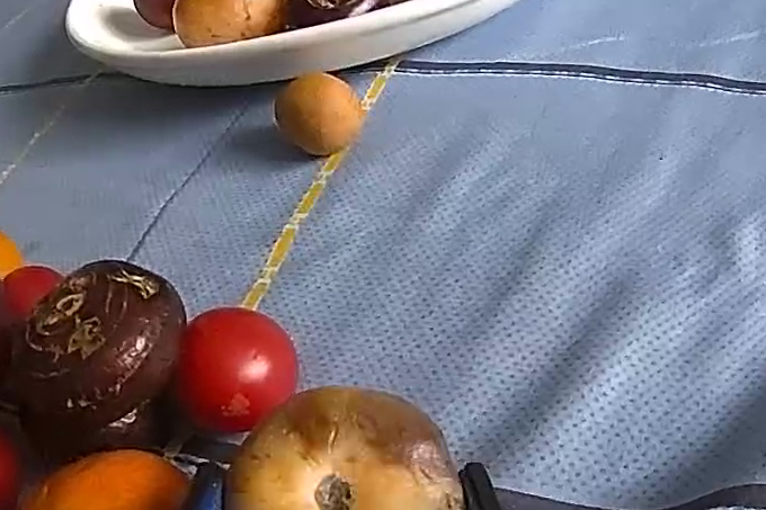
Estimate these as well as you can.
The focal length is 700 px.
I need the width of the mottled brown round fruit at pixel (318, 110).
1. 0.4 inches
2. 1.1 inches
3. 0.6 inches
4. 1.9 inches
2.
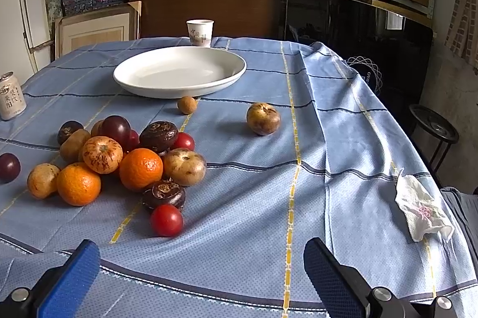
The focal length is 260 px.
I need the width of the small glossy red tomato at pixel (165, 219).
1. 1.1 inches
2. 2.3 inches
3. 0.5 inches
1.
